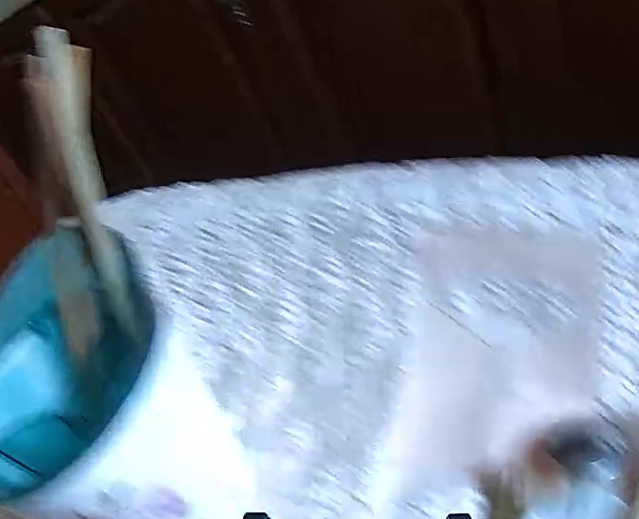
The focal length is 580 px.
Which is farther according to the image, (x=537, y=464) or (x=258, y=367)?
(x=258, y=367)

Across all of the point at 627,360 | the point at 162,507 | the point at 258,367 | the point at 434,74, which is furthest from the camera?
the point at 434,74

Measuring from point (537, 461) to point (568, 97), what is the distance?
73.4cm

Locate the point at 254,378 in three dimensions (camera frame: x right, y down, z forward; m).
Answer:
(-0.039, 0.070, 0.338)

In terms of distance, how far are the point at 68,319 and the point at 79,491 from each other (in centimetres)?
10.0

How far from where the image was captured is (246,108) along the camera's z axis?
103.5 cm

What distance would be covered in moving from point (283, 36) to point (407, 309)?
28.43 inches

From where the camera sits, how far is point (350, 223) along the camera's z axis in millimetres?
341

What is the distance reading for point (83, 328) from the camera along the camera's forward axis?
26.2 centimetres

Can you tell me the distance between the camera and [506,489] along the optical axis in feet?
0.763

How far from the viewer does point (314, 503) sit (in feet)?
0.863

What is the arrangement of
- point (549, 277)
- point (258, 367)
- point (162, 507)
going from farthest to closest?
point (258, 367) → point (549, 277) → point (162, 507)

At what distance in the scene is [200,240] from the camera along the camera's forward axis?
0.392 m

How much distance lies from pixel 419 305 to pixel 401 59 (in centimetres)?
66.5

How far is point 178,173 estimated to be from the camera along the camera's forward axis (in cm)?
120.6

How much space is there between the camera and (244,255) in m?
0.374

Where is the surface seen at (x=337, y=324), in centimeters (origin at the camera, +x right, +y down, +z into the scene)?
(1.0, 3.7, 33.1)

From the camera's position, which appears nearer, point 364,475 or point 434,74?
point 364,475

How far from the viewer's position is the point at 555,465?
0.231 m

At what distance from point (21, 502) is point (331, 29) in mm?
837

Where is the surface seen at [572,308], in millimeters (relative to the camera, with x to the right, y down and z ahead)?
(127, 21, 271)

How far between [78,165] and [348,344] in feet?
0.577

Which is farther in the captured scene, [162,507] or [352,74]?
[352,74]
